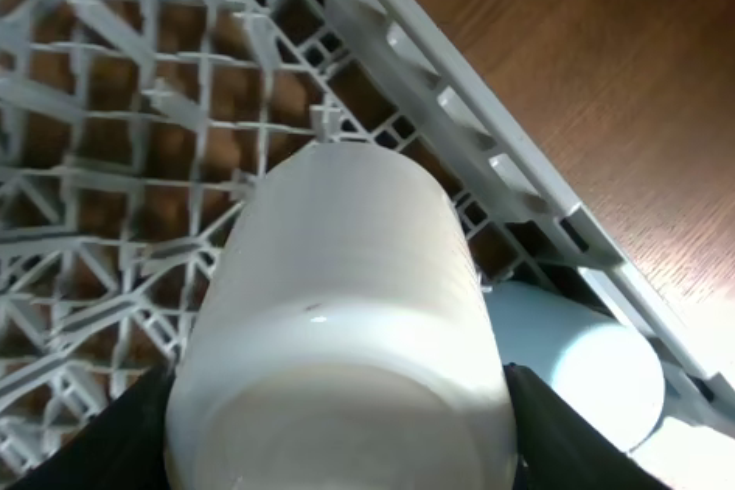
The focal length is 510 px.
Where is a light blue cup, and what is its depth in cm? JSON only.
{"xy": [574, 366], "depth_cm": 19.8}
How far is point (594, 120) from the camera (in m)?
0.322
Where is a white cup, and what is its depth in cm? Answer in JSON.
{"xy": [341, 304], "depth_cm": 7.0}
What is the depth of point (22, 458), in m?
0.302
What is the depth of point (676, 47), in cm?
32.5
